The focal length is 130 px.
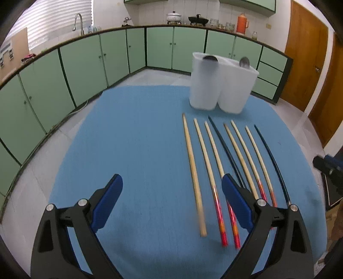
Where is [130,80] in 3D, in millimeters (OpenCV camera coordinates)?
(-585, -830, 1616)

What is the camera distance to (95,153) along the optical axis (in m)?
0.20

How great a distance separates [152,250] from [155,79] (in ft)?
5.92

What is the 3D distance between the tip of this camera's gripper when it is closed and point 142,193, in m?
0.07

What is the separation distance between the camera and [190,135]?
243 millimetres

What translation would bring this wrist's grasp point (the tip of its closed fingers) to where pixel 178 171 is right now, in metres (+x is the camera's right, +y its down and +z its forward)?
(0.010, 0.011, 0.062)

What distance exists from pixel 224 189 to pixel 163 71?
210.3cm

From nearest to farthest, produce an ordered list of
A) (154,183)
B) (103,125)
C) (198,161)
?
(154,183), (198,161), (103,125)

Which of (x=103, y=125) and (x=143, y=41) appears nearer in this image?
(x=103, y=125)

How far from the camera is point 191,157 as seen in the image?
0.682 ft

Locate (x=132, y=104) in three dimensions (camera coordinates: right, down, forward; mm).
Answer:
(-99, -91, 308)

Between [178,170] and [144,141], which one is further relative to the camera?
[144,141]

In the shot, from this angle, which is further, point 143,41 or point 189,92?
point 143,41

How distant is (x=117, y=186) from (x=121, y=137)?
14.7 centimetres

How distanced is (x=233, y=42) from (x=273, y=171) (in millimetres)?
1709

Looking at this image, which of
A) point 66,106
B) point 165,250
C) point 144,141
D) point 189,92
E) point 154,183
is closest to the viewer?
point 165,250

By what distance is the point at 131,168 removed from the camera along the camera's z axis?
0.19m

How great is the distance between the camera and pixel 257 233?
0.141 feet

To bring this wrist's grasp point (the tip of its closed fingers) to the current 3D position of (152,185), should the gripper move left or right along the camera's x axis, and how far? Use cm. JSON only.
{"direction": "left", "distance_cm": 2.8}

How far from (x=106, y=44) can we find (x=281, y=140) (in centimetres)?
166.7

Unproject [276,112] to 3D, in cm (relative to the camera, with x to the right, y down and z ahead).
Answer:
(139.9, -39.0, 133.2)

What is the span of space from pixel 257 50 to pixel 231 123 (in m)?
1.63

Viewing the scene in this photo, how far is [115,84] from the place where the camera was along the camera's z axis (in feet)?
5.04

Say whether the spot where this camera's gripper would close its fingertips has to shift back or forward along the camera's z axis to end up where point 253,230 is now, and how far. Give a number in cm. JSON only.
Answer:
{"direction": "back", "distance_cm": 8.3}

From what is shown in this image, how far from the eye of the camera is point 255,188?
17.1 cm

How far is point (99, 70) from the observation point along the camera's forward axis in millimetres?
1147

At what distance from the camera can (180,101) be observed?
1.061 ft
